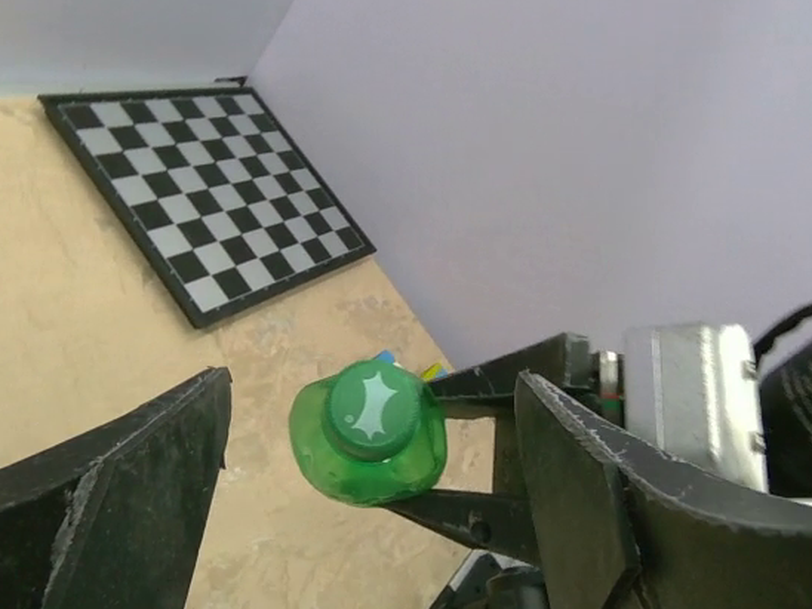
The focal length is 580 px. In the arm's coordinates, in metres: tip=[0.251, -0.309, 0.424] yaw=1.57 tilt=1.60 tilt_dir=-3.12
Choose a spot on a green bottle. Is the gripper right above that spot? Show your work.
Green bottle: at (366, 424)
Spot straight below the gripper: below the picture
Offset right in the picture ≈ 0.014 m
Offset up in the picture ≈ 0.006 m
Picture right, in the arm's axes = (cos(yaw), sin(yaw)) = (cos(1.57), sin(1.57)) = (0.001, 1.000)
Picture up, in the arm's axes = (-sin(yaw), cos(yaw)) = (-1.000, 0.001)
Move = offset right × picture right + offset up × picture up = 0.014 × (0.001, 1.000) + 0.006 × (-1.000, 0.001) = (-0.006, 0.014) m
Goal = tip + move = (0.251, -0.309) + (-0.006, 0.014) = (0.245, -0.295) m
Distance to move = √((-0.006)² + 0.014²) = 0.015 m
Lined up (within 0.02 m)? 0.015 < 0.02, so yes
